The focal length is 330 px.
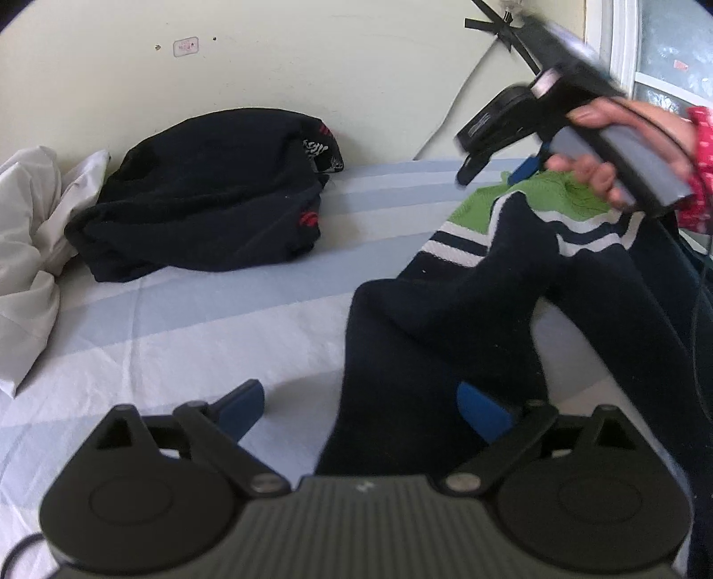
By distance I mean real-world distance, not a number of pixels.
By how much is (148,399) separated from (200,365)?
0.038 metres

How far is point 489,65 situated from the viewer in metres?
0.422

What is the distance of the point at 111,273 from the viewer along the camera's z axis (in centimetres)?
22.3

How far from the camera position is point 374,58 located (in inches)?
14.79

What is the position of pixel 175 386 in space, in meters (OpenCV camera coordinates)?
(-0.102, 0.044, 0.156)

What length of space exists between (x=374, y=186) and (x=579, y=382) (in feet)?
1.014

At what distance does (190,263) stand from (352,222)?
0.147 m

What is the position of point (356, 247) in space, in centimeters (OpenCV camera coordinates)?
(-0.5, -4.6, 26.1)

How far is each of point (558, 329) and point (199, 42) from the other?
1.619ft

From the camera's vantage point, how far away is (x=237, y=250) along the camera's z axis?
0.230m

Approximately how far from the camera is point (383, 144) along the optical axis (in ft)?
1.534

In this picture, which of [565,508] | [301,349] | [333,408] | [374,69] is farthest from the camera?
[374,69]

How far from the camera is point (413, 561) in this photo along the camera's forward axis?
3.9 cm

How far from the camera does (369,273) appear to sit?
23.2 cm

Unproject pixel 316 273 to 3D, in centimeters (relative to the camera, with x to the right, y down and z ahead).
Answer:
(-3.3, -2.3, 23.3)

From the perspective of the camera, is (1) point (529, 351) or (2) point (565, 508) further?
(1) point (529, 351)

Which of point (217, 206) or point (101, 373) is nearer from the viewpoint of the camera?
point (101, 373)

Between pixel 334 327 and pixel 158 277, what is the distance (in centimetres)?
15.9

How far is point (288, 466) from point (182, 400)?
0.069 metres

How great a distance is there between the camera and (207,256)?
0.754 feet

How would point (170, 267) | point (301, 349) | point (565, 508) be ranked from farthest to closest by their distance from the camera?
point (170, 267)
point (301, 349)
point (565, 508)

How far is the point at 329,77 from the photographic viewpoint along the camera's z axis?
377 mm

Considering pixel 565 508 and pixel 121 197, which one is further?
pixel 121 197
